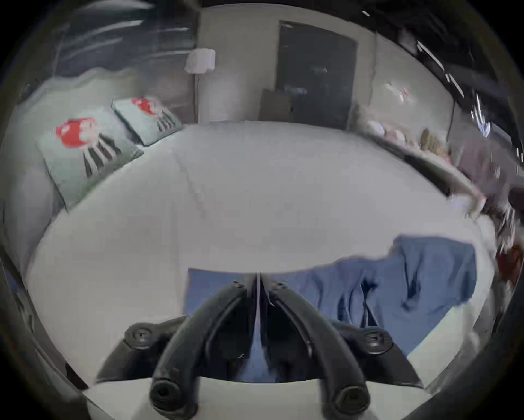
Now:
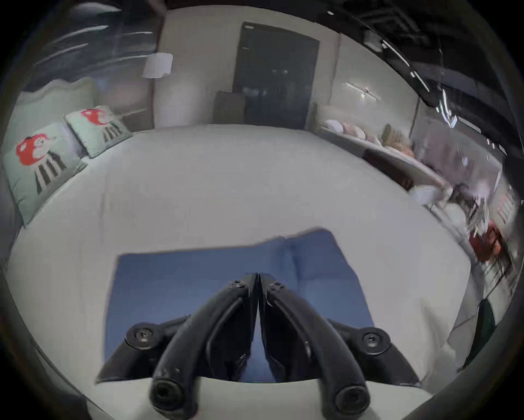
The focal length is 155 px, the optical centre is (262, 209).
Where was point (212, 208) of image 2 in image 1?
[319, 202]
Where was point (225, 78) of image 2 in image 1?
[268, 76]
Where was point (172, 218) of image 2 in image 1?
[287, 209]
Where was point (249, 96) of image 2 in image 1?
[292, 94]
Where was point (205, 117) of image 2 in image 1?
[252, 113]
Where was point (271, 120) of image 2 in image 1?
[313, 119]
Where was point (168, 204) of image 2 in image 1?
[275, 196]
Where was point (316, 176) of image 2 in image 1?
[382, 181]
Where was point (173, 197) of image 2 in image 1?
[277, 189]
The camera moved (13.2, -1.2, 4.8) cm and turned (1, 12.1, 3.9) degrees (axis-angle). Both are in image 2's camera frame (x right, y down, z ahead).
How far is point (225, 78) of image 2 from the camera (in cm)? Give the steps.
Same point in image 1: (268, 76)
Lens distortion: too large to triangulate
Depth by eye ≈ 190.3 cm
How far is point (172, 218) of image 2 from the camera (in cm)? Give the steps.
Same point in image 1: (287, 209)
Lens distortion: too large to triangulate
Depth by eye ≈ 22.4 cm
